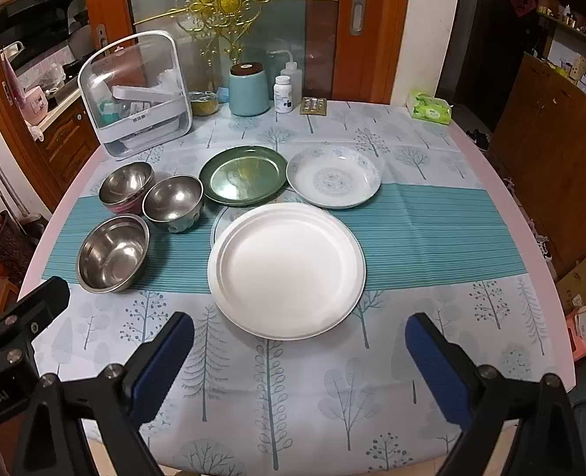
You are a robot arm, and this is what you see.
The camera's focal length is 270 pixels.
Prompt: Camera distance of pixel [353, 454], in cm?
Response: It's about 23.5cm away.

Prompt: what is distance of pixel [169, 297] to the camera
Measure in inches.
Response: It's roughly 14.2in from the lens.

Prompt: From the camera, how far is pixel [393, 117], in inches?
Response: It's 26.7in away.

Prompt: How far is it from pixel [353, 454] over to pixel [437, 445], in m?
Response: Around 0.115m.

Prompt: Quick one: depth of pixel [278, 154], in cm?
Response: The camera is 52.3cm from pixel [278, 154].

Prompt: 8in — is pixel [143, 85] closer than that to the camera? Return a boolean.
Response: false

